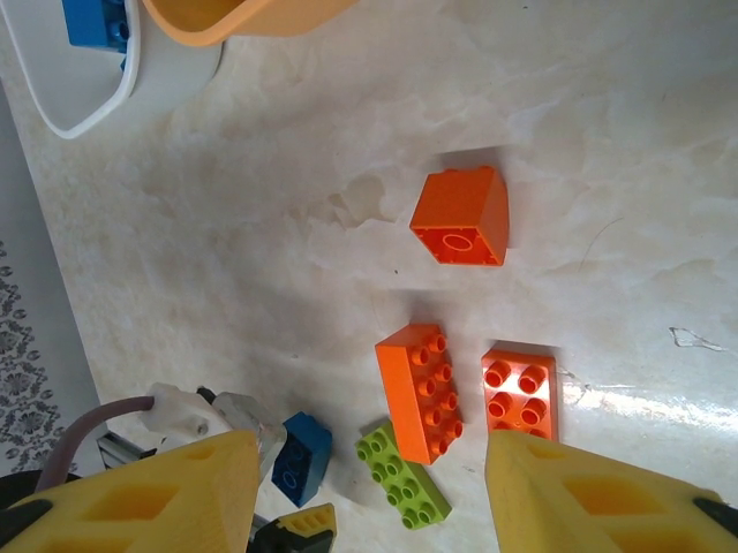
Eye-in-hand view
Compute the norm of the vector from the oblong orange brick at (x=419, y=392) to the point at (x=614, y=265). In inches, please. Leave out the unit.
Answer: 4.0
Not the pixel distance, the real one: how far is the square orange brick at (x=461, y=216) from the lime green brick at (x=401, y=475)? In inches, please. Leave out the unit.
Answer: 6.6
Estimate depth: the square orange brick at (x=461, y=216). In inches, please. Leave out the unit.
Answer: 7.1
